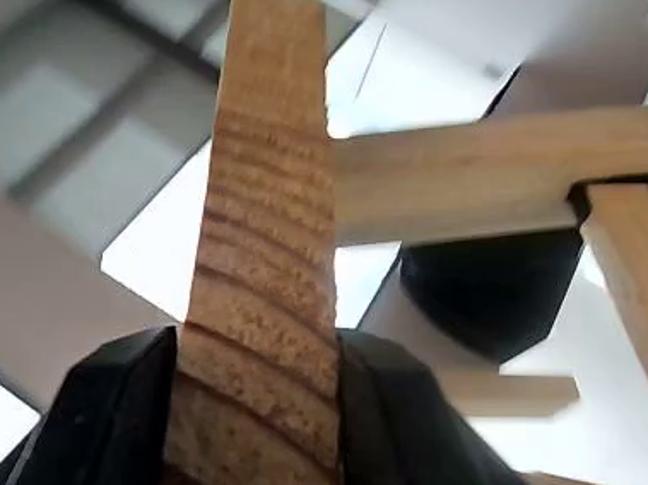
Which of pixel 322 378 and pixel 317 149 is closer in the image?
pixel 322 378

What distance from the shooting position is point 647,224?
0.162 meters

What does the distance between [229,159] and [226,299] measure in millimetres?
41

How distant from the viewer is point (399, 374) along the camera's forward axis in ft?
0.245

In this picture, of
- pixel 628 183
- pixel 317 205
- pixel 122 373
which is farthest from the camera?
pixel 628 183

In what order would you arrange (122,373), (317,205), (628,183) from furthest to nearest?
(628,183) > (317,205) > (122,373)

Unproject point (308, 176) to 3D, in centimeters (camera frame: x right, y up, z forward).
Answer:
(-0.4, 1.5, 12.2)

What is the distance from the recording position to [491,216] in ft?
0.564

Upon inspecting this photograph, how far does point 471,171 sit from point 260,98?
6.9 cm

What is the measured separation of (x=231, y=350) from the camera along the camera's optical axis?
8.9 cm

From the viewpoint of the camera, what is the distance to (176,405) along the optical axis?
0.264 ft

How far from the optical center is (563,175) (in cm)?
17.4

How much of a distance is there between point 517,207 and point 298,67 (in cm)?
8.0

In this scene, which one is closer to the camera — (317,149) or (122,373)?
(122,373)

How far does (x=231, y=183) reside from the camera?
11.8cm

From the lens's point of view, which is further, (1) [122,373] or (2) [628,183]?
(2) [628,183]

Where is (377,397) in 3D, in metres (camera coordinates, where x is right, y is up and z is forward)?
(0.007, -0.021, 0.070)

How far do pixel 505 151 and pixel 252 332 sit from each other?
0.113m

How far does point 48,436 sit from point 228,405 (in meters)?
0.031

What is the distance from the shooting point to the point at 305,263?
4.08 inches

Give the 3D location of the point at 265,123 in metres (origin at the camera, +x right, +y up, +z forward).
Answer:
(-0.015, 0.029, 0.133)

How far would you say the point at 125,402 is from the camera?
6.4 centimetres

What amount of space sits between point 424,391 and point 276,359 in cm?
2.8
